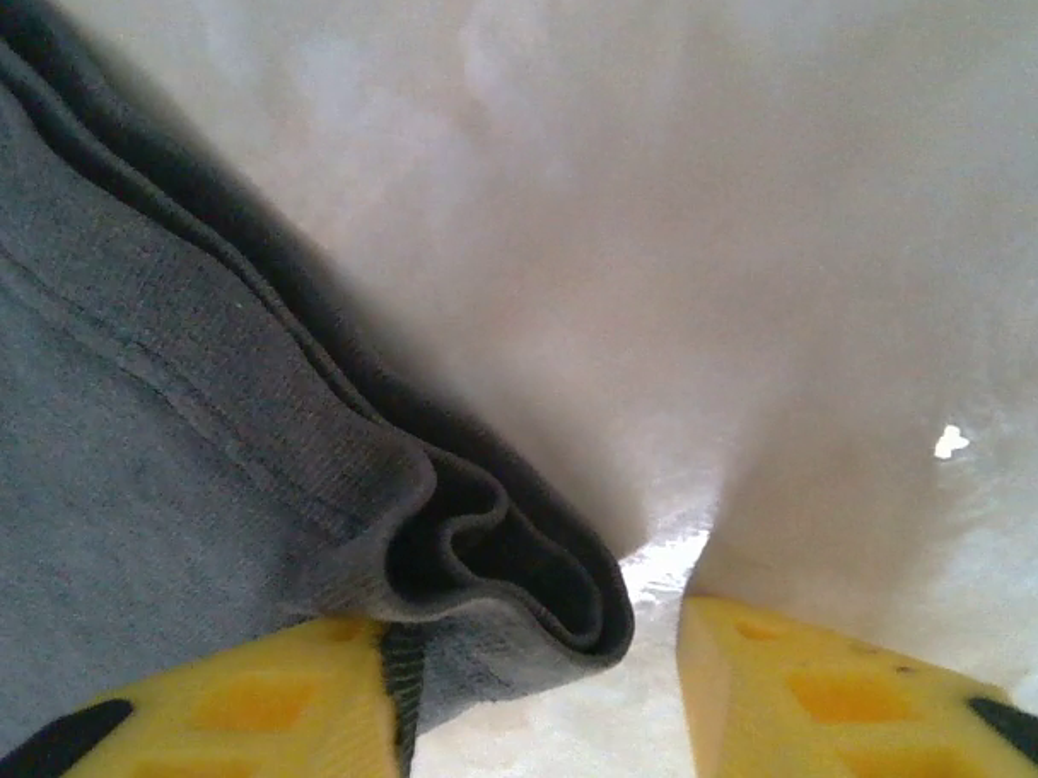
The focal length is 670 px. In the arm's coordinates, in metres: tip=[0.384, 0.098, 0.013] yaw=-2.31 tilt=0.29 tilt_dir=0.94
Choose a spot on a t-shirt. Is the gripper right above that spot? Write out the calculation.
T-shirt: pixel (173, 439)
Going straight down, the gripper lands at: (551, 629)
Offset right in the image ~ -0.048 m
Offset up in the image ~ 0.028 m
Image right, in the arm's axes = (cos(yaw), sin(yaw)) = (cos(-2.31), sin(-2.31)) = (-0.674, -0.739)
Image up, in the arm's axes = (-sin(yaw), cos(yaw)) = (0.739, -0.674)
Move = offset right * image right + offset up * image up = -0.048 * (-0.674, -0.739) + 0.028 * (0.739, -0.674) = (0.053, 0.017) m
New position = tip + move = (0.384, 0.098) + (0.053, 0.017) = (0.437, 0.115) m
Length of the move = sqrt(0.053**2 + 0.017**2) = 0.056 m
Lined up (within 0.02 m)? 0.056 >= 0.02, so no
